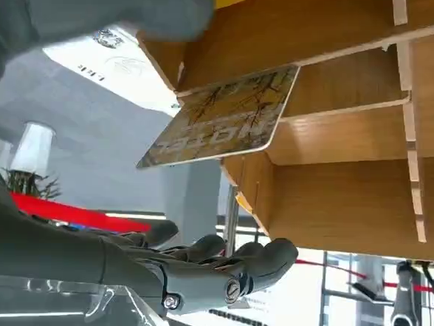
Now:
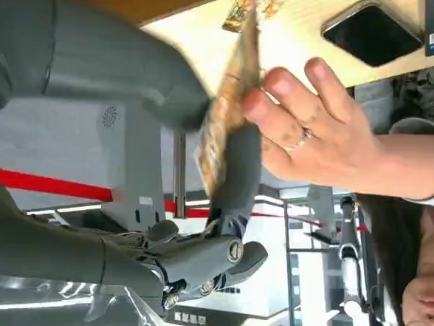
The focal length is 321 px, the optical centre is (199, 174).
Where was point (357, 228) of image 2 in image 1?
[414, 300]
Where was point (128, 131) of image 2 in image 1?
[190, 173]
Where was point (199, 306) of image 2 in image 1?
out of view
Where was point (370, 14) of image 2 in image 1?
out of view
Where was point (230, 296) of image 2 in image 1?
out of view
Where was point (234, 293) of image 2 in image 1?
out of view
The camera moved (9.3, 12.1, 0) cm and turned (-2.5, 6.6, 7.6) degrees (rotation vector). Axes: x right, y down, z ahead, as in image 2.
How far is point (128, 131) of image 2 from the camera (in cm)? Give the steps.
Match in image 1: (190, 173)
Lens distortion: small
Corrected for the turn = (190, 173) rotated by (2.5, -6.6, -7.6) degrees = (152, 163)
Shift in y = 163 - 131 = 32 px
Pixels from centre = 163 - 174 = -11 px
Depth = (focal length × move down - pixels from centre × move ahead) / shift = (321 × 12.1 - (-11) × 0) / 32 = (3884.1 - 0) / 32 = 3884.1 / 32 = 121.4 cm
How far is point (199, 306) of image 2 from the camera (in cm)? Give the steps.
Match in image 1: out of view, so can't triangulate
Depth ≈ 490.9 cm
